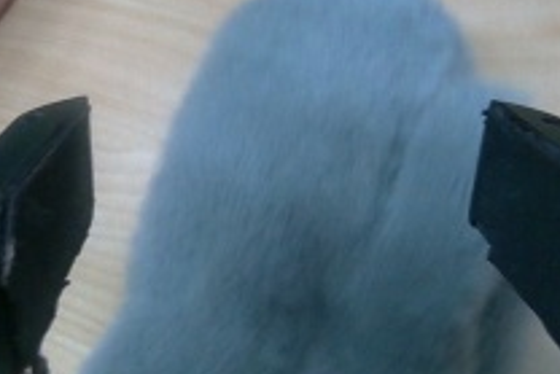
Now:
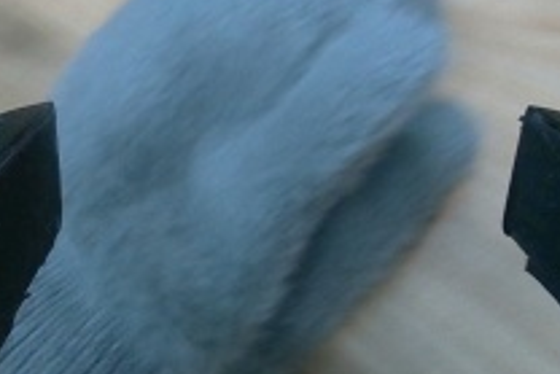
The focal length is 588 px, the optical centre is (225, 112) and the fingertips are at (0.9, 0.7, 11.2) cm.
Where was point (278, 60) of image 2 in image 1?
[369, 164]
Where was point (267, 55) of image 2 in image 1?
[357, 163]
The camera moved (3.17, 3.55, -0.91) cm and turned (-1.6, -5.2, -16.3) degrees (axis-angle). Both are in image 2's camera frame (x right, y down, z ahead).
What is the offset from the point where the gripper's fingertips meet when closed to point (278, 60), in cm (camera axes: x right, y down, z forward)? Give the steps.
Same point in image 1: (369, 164)
Lens distortion: small
Corrected for the turn = (369, 164) rotated by (1.6, 5.2, 16.3) degrees = (407, 196)
Shift in y = 196 - 60 = 136 px
Pixels from centre = 196 - 112 = 84 px
Depth = (focal length * move down - pixels from centre * move ahead) / shift = (588 * 3.55 - 84 * (-0.91)) / 136 = (2087.4 - (-76.44)) / 136 = 2163.84 / 136 = 15.9 cm
Right of the camera = (x - centre x) * depth / focal length = (278 - 225) * 15.9 / 588 = 1.4 cm
Down from the camera = (y - centre y) * depth / focal length = (60 - 112) * 15.9 / 588 = -1.4 cm
From the fingertips = (right, down, depth) - fingertips = (1.4, -1.4, 15.9) - (0.9, 0.7, 11.2) = (0.5, -2.1, 4.7) cm
Between the fingers? no
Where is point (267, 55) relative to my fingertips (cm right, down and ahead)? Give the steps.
Same point in image 1: (357, 163)
Lens distortion: small
Corrected for the turn = (357, 163) rotated by (1.6, 5.2, 16.3) degrees = (395, 191)
Shift in y = 191 - 55 = 136 px
Pixels from centre = 191 - 112 = 79 px
Depth = (focal length * move down - pixels from centre * move ahead) / shift = (588 * 3.55 - 79 * (-0.91)) / 136 = (2087.4 - (-71.89)) / 136 = 2159.29 / 136 = 15.9 cm
Right of the camera = (x - centre x) * depth / focal length = (267 - 225) * 15.9 / 588 = 1.1 cm
Down from the camera = (y - centre y) * depth / focal length = (55 - 112) * 15.9 / 588 = -1.5 cm
From the fingertips = (right, down, depth) - fingertips = (1.1, -1.5, 15.9) - (0.9, 0.7, 11.2) = (0.2, -2.2, 4.7) cm
Between the fingers? no
